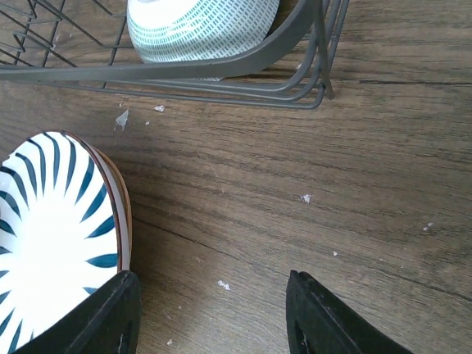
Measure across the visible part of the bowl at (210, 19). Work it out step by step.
Actual span ≈ 9.5 cm
Edge pixels: (127, 20), (273, 20)
Span in the image = 273 - 127 = 146 px
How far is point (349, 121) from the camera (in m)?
0.187
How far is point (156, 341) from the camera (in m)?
0.230
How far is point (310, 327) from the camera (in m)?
0.074
